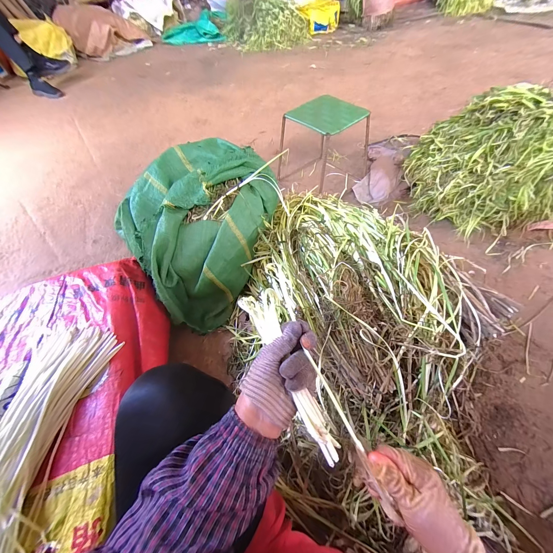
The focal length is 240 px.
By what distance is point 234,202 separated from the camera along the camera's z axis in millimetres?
677

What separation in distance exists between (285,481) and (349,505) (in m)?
0.12

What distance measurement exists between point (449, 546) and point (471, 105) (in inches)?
44.54

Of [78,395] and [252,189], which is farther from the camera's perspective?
[252,189]

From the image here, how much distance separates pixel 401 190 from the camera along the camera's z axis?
3.533ft

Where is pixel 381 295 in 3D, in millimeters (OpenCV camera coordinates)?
(233, 42, 527)

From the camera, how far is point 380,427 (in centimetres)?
44.9

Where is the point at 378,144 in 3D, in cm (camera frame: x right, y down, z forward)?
(58.4, -75.5, 137.0)

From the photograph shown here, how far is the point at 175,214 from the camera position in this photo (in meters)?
0.63

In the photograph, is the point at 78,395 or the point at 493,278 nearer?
the point at 78,395

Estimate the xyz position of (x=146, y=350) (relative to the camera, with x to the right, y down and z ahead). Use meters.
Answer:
(-0.316, 0.181, 0.581)

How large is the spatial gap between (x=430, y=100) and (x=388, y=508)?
2.32 m

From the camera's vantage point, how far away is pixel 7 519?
0.36m

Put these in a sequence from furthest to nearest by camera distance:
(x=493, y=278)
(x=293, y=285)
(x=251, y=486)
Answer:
(x=493, y=278) → (x=293, y=285) → (x=251, y=486)

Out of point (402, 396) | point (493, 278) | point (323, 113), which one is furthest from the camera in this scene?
point (323, 113)

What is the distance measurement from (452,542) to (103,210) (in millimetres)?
1521

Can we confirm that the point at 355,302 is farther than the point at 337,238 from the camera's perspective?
No

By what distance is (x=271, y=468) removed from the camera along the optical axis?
0.26 meters

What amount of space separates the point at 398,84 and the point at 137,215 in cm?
233.5

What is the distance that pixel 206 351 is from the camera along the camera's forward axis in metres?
0.72

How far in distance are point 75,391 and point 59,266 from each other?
734 mm

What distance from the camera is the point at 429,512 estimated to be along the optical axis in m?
0.23

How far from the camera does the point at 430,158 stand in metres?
0.94
